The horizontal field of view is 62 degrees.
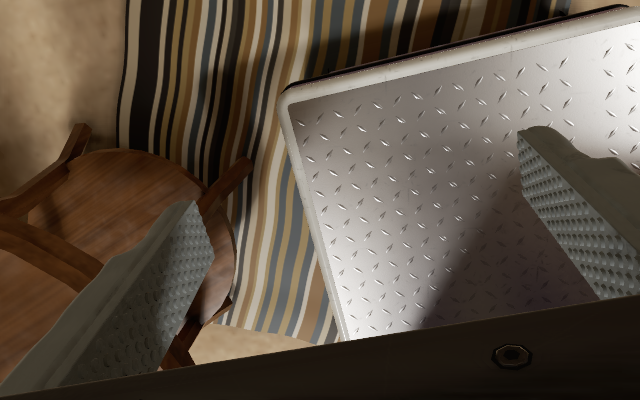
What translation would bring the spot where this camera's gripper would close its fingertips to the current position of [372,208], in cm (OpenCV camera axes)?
(6.7, 1.4, 62.4)

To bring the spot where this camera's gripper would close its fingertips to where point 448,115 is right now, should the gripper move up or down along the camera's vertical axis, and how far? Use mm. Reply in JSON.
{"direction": "up", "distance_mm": 118}

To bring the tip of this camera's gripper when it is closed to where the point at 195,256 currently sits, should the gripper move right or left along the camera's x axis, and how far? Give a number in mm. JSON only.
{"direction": "left", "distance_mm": 54}

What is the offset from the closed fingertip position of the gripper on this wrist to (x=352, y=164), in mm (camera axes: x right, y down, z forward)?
(36, -52, 601)

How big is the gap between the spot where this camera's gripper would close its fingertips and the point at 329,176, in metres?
0.611

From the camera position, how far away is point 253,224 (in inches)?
40.91

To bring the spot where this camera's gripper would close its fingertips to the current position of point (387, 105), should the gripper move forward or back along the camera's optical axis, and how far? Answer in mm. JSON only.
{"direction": "forward", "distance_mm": 565}

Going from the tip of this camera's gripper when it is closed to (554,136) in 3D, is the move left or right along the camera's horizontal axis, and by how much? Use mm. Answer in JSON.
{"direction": "right", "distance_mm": 57}

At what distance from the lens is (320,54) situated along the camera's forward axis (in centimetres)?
91.0

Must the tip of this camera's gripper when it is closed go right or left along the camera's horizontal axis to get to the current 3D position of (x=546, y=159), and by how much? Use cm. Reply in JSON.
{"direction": "right", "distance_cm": 4.9}

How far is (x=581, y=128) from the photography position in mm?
742

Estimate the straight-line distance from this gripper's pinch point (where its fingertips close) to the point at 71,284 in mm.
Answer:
299

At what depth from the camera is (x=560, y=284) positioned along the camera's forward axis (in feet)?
2.734

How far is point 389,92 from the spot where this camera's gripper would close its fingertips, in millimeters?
584

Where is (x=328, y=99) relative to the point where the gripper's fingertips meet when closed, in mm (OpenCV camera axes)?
(0, -141, 568)

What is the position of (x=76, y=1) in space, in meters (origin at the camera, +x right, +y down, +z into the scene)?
(-0.417, -0.340, 0.914)

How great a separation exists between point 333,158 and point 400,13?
28.4 cm

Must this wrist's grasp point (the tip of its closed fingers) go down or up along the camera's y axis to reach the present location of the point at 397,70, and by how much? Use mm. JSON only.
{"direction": "up", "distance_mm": 177}

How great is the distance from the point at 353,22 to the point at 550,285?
1.735 feet

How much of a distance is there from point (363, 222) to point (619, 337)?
757 mm
